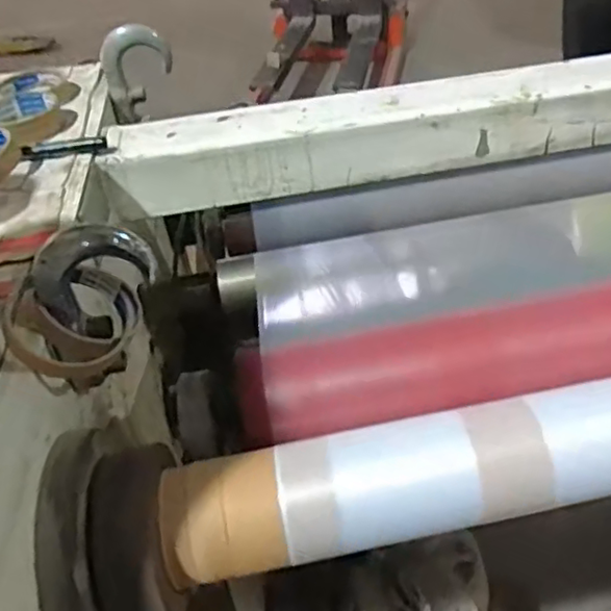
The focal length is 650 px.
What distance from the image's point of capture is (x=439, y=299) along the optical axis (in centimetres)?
83.1

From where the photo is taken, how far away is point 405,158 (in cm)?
70.6

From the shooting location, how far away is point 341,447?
1.498 ft

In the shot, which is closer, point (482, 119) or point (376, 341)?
point (376, 341)

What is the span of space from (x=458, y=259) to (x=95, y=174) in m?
0.45

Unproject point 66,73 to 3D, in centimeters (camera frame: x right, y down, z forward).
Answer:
(-30.2, -29.6, 82.2)

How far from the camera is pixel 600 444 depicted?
0.45 m

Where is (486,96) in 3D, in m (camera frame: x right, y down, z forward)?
(0.197, -0.228, 0.680)

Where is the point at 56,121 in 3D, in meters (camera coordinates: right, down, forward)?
(-0.275, -0.206, 0.724)

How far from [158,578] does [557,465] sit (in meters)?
0.27

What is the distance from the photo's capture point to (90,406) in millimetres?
553

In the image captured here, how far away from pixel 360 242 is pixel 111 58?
1.206 feet

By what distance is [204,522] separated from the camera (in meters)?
0.44

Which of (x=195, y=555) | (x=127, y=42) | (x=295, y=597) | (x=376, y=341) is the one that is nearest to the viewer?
(x=195, y=555)

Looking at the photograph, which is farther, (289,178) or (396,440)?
(289,178)

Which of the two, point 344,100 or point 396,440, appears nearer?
point 396,440

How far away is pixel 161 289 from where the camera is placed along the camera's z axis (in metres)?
0.81

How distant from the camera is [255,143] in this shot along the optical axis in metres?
0.67

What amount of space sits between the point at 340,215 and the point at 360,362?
0.58m

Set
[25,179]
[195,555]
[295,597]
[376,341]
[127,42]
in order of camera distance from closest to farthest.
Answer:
[195,555] → [376,341] → [25,179] → [127,42] → [295,597]

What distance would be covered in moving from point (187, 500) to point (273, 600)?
0.58 metres

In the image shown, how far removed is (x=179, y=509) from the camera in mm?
447

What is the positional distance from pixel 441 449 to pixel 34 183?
46.2 centimetres
